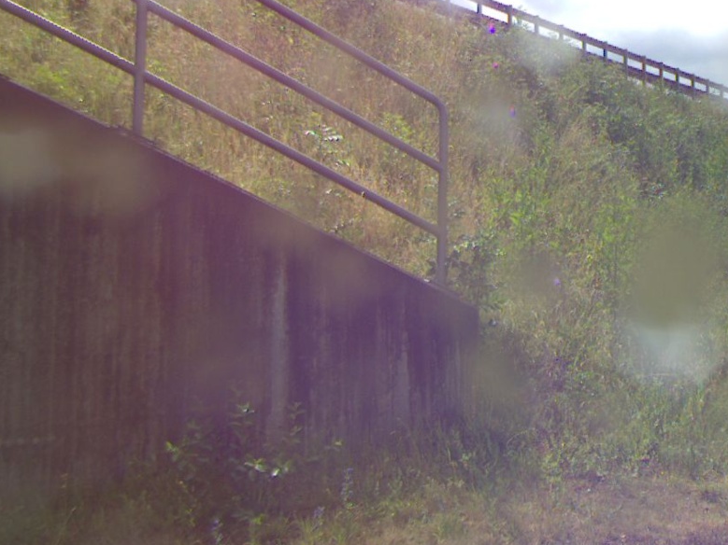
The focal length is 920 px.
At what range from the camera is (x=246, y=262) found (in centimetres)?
553

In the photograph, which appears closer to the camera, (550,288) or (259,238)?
(259,238)

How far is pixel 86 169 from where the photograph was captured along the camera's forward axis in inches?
208

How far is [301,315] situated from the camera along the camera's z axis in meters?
5.59

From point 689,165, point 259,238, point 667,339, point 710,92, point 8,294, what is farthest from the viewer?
point 710,92

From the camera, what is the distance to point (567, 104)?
17.5 metres

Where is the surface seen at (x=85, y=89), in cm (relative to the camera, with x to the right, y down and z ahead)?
(-194, -127, 697)

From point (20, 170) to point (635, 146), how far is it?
13.0m

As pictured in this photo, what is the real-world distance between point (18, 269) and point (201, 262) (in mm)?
904

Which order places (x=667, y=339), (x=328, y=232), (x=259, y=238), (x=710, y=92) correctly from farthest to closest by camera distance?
1. (x=710, y=92)
2. (x=667, y=339)
3. (x=328, y=232)
4. (x=259, y=238)

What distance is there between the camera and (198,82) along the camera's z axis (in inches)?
319

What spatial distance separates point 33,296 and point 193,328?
814 mm

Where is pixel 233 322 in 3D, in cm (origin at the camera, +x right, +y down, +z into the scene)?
(-71, 26, 552)

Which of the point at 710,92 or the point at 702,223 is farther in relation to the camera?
the point at 710,92

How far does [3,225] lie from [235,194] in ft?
3.87

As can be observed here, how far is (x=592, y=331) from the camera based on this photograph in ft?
24.4

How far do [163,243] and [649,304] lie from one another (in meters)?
5.23

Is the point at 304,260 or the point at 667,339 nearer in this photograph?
the point at 304,260

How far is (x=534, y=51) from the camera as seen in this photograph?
19694 mm

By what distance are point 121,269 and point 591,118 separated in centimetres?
1234

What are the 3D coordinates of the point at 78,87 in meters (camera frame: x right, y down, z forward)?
(-1.94, -1.26, 6.82)

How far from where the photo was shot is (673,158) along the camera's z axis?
1856 centimetres

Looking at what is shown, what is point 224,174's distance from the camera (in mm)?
6259
